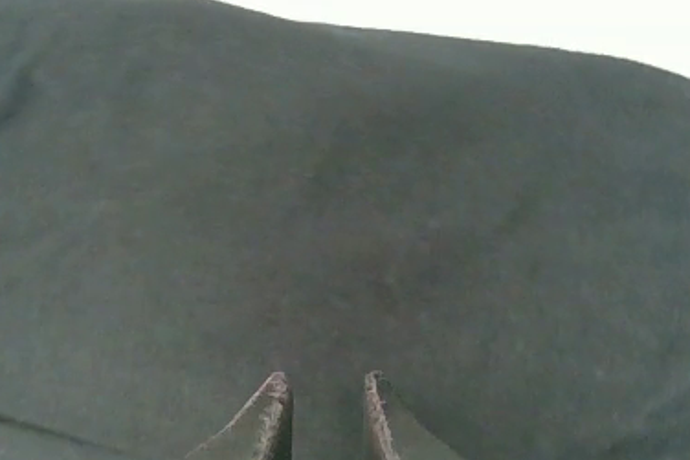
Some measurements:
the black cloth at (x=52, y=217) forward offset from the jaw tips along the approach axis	0.057 m
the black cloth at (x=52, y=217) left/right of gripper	left
